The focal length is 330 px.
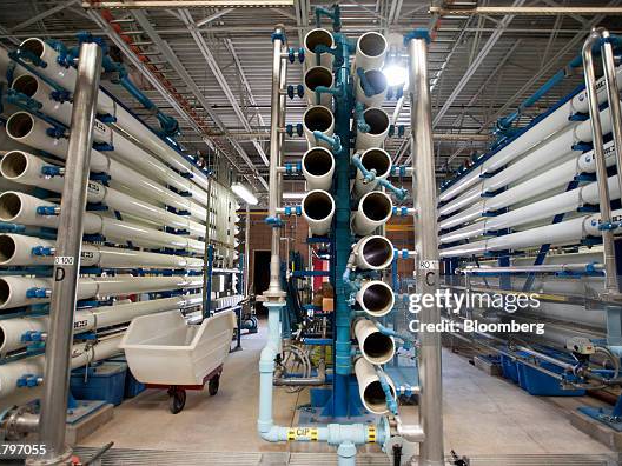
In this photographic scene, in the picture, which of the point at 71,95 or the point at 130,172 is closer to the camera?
the point at 71,95

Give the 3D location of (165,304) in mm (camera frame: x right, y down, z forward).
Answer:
(-1760, 870, 4150)

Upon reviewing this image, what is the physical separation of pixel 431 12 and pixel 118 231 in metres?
3.43

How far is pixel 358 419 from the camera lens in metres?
2.47

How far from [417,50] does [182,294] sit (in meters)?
4.35

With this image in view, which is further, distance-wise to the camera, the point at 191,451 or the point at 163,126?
the point at 163,126

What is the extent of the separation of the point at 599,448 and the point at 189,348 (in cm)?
309

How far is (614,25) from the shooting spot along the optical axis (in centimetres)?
381

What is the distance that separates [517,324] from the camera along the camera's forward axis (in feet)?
11.8

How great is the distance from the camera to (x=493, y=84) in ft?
17.0

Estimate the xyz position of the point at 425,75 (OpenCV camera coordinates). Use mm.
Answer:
(689, -938, 1940)

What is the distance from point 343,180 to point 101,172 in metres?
2.14

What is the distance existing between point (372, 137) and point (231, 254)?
480 cm

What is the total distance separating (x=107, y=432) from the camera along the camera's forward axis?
2.66 metres

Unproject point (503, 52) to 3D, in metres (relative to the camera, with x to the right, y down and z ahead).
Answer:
(2.65, -2.48, 4.40)

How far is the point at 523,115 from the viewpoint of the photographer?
6012mm

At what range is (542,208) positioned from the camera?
303 cm

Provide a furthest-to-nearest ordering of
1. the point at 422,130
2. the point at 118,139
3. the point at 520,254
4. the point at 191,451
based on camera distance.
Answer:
the point at 520,254 → the point at 118,139 → the point at 191,451 → the point at 422,130

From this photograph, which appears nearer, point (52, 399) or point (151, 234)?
point (52, 399)

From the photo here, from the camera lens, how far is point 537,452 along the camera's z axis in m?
2.21

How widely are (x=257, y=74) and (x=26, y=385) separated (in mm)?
4516

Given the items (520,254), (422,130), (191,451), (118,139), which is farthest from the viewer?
(520,254)

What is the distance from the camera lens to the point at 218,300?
16.9ft
